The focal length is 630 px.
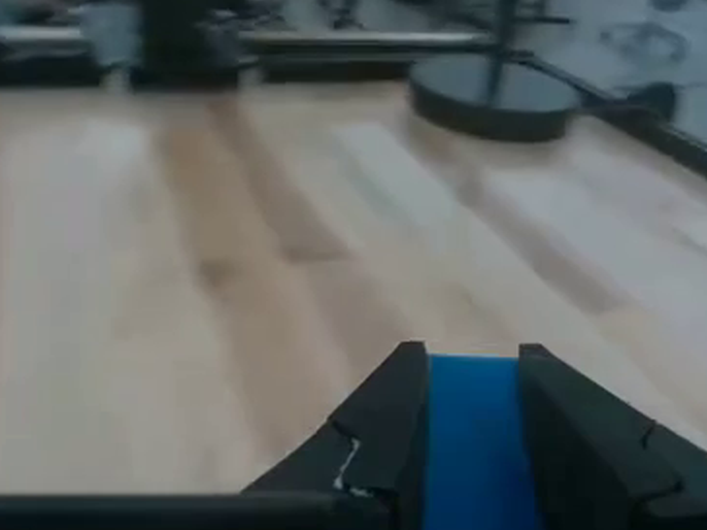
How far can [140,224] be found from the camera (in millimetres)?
357

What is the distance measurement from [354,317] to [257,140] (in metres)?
0.21

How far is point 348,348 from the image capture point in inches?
11.07

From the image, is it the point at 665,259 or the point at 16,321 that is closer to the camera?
the point at 16,321

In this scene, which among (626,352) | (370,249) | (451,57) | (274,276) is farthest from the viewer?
(451,57)

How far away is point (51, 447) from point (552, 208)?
0.32 m

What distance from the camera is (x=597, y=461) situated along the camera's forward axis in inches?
2.61

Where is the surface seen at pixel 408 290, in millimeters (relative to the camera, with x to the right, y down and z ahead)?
(29, 13, 322)

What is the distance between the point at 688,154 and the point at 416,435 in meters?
0.53

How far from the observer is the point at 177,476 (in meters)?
0.22

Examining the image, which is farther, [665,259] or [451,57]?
[451,57]

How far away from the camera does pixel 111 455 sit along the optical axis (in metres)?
0.23

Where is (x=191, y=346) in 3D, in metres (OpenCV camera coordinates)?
(-0.068, 0.035, 0.276)

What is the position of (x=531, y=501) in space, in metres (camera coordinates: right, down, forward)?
(0.026, 0.035, 0.091)

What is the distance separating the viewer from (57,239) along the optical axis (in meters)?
0.34

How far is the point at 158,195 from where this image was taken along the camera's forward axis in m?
0.39

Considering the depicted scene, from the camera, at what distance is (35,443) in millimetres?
228

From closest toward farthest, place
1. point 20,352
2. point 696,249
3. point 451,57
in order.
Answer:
point 20,352 < point 696,249 < point 451,57

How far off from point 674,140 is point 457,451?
51.8 centimetres

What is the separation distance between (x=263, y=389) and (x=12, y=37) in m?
0.42

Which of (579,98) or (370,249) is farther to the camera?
(579,98)

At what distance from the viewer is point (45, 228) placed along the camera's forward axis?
13.60 inches

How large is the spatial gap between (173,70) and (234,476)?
1.361ft
